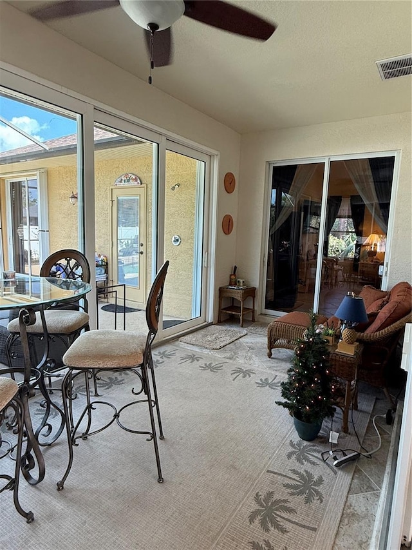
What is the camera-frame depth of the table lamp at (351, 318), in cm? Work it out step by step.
Edges: (350, 292), (350, 344)
Physical size across the line of sight ≈ 37.6 cm
Size in the image = 344 − 292 = 52 px
Focal length ≈ 320 px
Depth = focal length × physical size / size in the image = 320 × 37.6 / 52 = 231.4 cm
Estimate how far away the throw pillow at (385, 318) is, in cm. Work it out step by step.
Edges: (365, 332), (411, 302)
Physical size across the line of sight ≈ 44.8 cm
Size in the image = √((411 − 365)² + (332 − 302)²) = 55 px
Depth = focal length × physical size / size in the image = 320 × 44.8 / 55 = 260.7 cm
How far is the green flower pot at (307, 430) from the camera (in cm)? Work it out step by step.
Edges: (293, 422), (322, 422)
Physical size across the line of sight ≈ 19.7 cm
Size in the image = 322 − 293 = 29 px
Depth = focal length × physical size / size in the image = 320 × 19.7 / 29 = 217.4 cm
